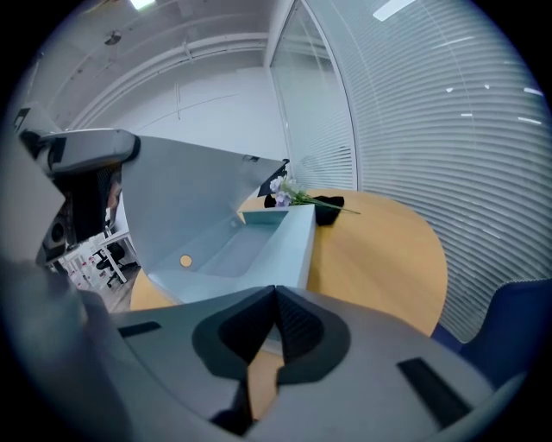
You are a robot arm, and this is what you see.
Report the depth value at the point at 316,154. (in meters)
Along the camera's viewing axis, the point at 316,154 is 0.981 metres out.
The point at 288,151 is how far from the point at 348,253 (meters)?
In the real scene, the point at 348,253 and the point at 288,151 are separated by 1.615 metres, point to point.
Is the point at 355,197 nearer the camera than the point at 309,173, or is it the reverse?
Of the point at 355,197 and the point at 309,173, the one in front from the camera's view is the point at 355,197.
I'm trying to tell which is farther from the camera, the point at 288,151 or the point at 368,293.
Of the point at 288,151 and the point at 368,293, the one sitting further away is the point at 288,151.
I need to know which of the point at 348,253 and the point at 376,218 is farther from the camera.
Of the two, the point at 348,253 and the point at 376,218, the farther is the point at 376,218.
